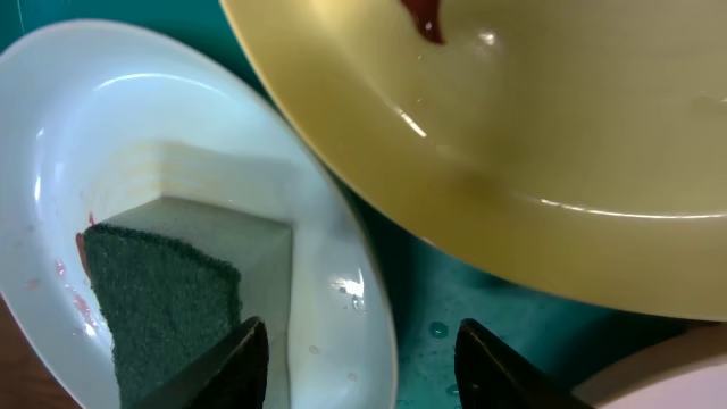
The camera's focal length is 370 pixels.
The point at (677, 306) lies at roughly 7.4 centimeters from the camera.
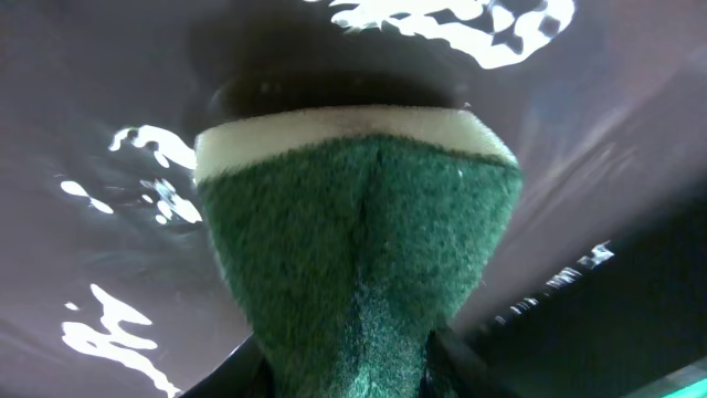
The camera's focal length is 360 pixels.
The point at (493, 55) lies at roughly 7.8 centimeters from the camera.
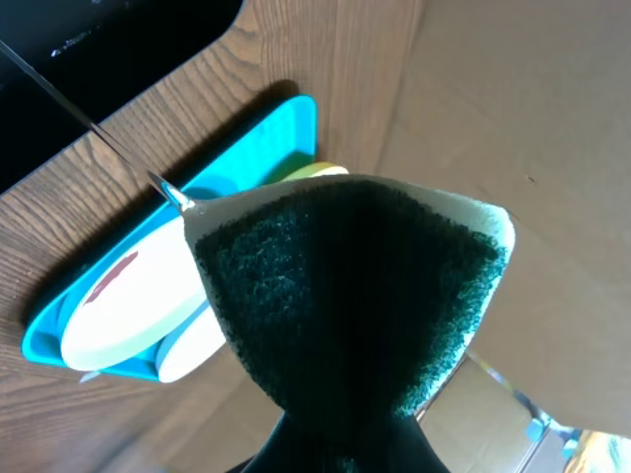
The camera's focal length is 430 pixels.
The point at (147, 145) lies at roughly 28.5 centimeters from the camera.
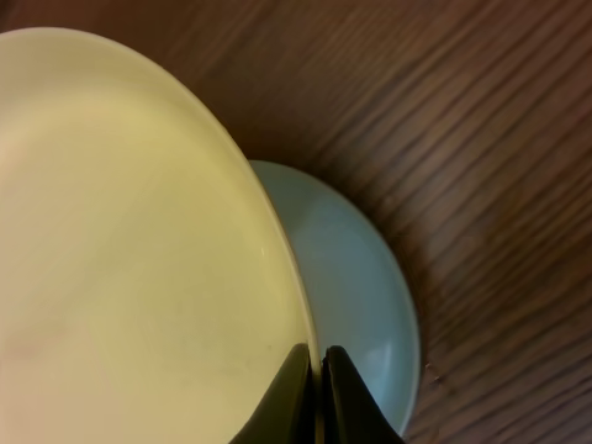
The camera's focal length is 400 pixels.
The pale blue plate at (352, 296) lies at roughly 19.6 centimeters from the camera.
